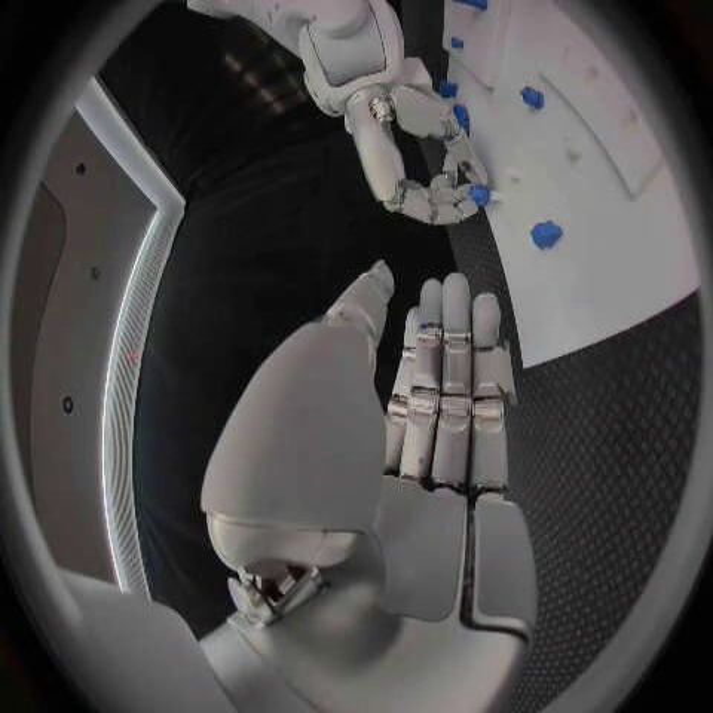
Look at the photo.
Input: How much farther into the scene does the point at column 219, row 280 lie than the point at column 513, row 489? Give it in mm. Leave out the unit.
Output: 689
Input: How much farther into the scene does the point at column 233, row 253 lie than the point at column 523, row 415? Give it in mm. Leave out the unit.
Output: 721
Input: How much farther into the scene does the point at column 210, row 259 lie than the point at column 226, row 339? Give it in mm. Leave out the unit.
Output: 160
Input: If I'm looking through this camera, how far away is the point at column 349, row 222? Give it in mm. Leave out the unit.
Output: 749
Input: I want to know how far the point at column 349, row 222 is from the point at column 219, row 280. Give it in mm. Leave out the unit.
Output: 706
